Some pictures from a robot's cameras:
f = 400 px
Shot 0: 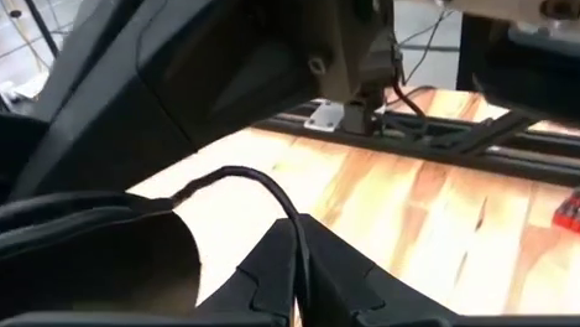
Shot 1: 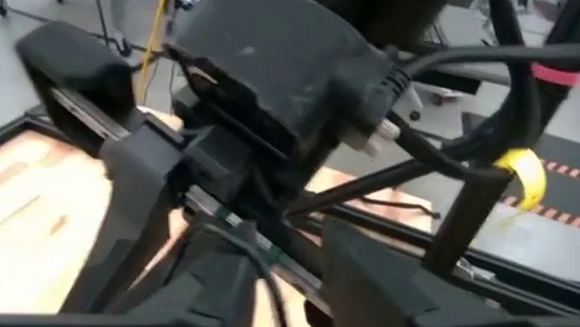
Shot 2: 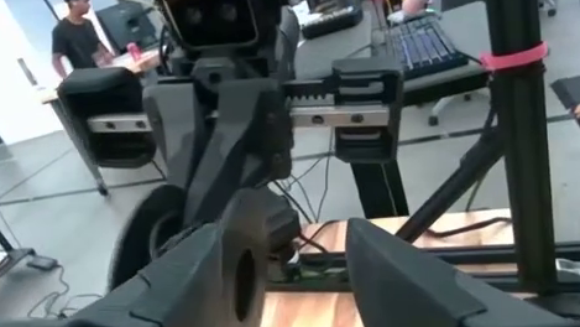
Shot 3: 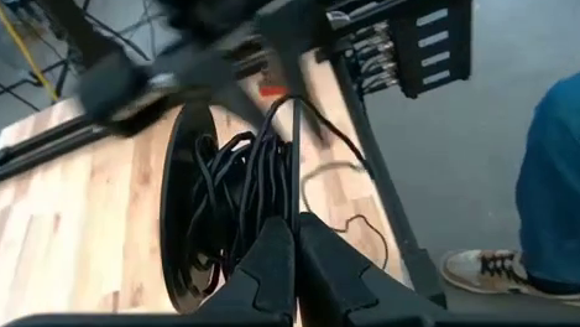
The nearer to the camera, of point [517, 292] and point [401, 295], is point [401, 295].
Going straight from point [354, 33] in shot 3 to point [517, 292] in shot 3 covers 82.0 cm.
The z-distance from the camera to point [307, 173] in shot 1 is 14.8 cm.
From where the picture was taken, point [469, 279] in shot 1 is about 57.9 cm away.
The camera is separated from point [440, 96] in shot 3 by 147.9 cm.
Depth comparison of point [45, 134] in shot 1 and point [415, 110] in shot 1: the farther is point [415, 110] in shot 1.
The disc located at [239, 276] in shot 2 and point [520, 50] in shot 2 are 38.5 cm apart.
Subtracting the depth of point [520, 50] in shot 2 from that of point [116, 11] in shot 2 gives 347.9 cm.
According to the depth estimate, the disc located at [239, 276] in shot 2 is 13.7 cm from the camera.
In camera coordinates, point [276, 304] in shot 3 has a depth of 6.1 cm.
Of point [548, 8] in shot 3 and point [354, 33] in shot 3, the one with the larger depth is point [548, 8] in shot 3.
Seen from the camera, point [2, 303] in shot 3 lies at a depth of 57.9 cm.
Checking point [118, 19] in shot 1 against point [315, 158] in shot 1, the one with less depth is point [315, 158] in shot 1.
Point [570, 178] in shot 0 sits 46.2 cm from the camera.
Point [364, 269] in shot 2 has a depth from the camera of 9.9 cm.
